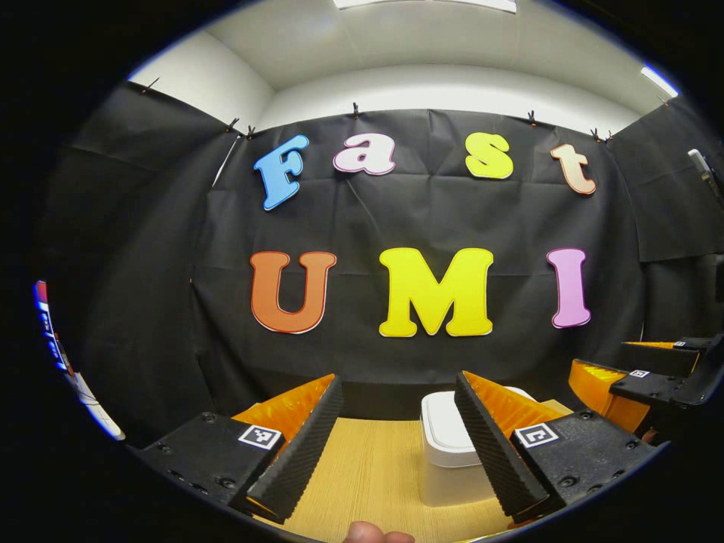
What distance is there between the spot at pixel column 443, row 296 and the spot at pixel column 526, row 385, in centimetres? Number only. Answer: 44.6
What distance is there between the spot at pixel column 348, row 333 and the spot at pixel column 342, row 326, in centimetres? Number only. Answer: 3.0
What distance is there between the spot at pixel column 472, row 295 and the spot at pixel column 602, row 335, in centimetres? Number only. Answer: 47.7
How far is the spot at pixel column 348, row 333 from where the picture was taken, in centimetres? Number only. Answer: 68.0
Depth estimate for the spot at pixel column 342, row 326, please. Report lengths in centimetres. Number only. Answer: 68.5
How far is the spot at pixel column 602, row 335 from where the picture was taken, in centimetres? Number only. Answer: 43.2
